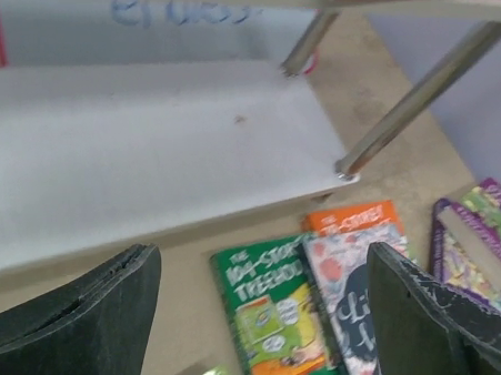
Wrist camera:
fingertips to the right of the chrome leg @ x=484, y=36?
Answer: nope
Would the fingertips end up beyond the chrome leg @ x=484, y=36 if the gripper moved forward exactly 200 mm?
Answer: nope
